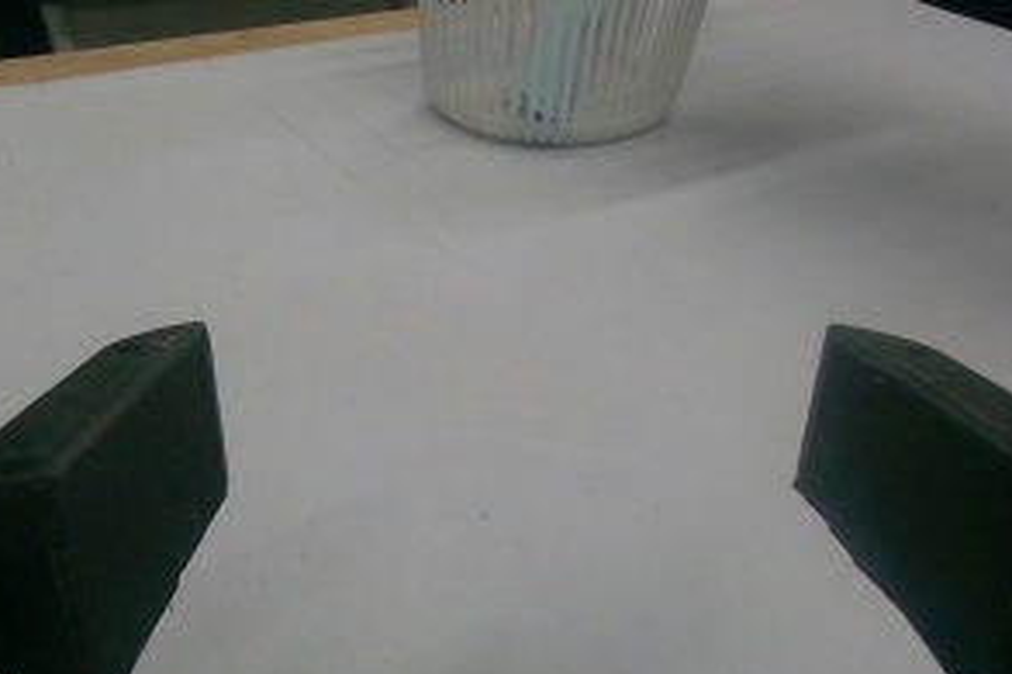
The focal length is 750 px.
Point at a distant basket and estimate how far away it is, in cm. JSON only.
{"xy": [561, 67], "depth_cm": 30.7}
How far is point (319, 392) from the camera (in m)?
0.205
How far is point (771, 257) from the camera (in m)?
0.278
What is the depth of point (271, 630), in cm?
15.2
